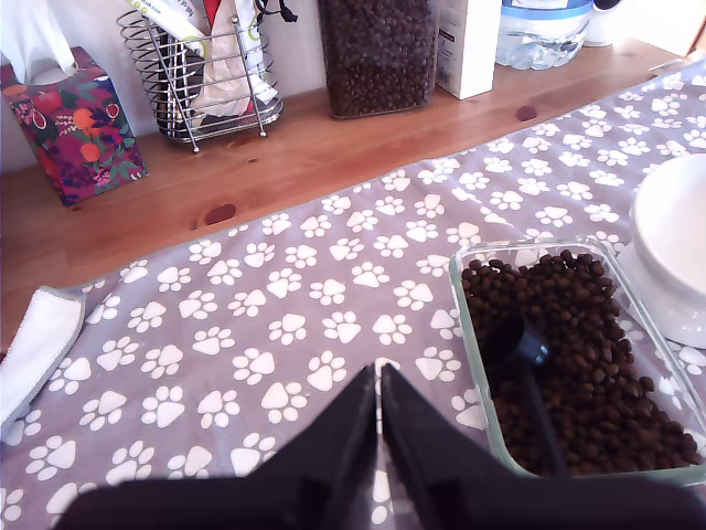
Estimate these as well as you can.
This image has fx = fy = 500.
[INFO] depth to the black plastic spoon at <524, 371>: 12.4 in
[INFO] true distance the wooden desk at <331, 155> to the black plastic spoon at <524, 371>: 15.0 in
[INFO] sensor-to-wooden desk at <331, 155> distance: 23.9 in
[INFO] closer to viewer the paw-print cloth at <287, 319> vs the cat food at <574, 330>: the cat food
